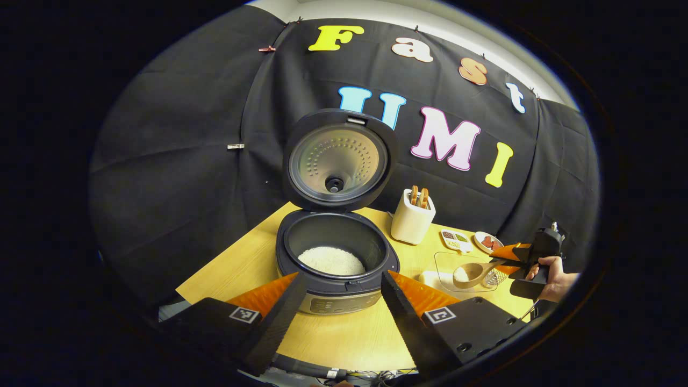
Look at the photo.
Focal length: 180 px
Prompt: Checking: how far is the point at (345, 308) from my camera right now?
Response: 23.5 centimeters

Prompt: The point at (381, 172) vs the point at (410, 228): is the first one nearer the camera? Write 1 for yes and 0 for no.
Response: 1

Prompt: Compared with the point at (249, 262), is the point at (392, 293) closer to the camera? Write 1 for yes and 0 for no.
Response: 1

Prompt: Distance of the point at (312, 279) from the lens?
Response: 22.1 centimeters

Prompt: Guess how far the point at (451, 174) is from the lens.
Response: 76.2 centimeters

Prompt: Estimate the distance that separates the point at (410, 228) and the point at (381, 172).
Response: 31.1 centimeters

